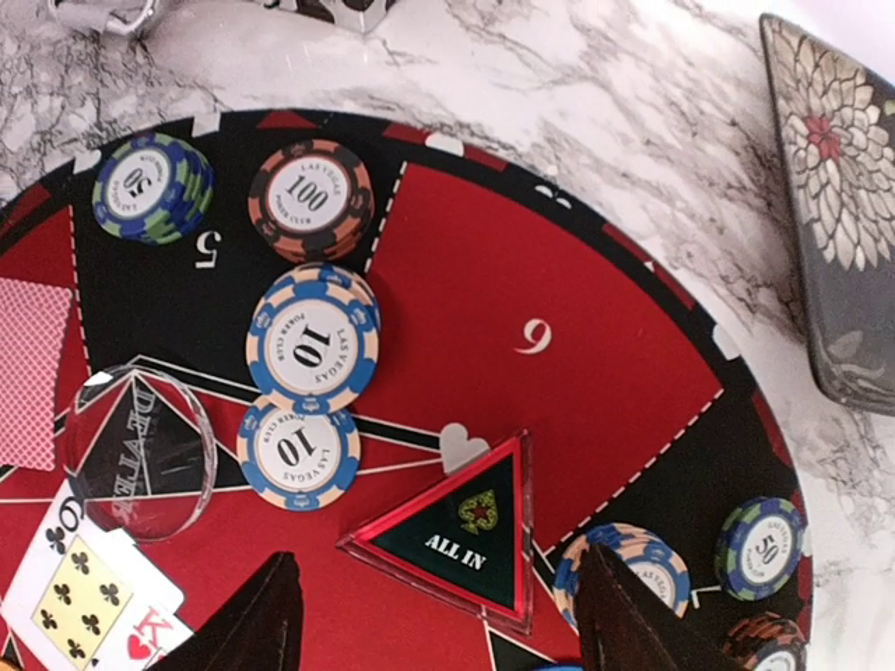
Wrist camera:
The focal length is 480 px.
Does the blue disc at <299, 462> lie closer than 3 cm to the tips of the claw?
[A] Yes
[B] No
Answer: [B]
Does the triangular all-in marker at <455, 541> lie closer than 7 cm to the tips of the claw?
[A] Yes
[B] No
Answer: [A]
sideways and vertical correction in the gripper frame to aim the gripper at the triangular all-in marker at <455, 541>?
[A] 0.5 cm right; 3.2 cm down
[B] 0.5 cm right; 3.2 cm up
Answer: [A]
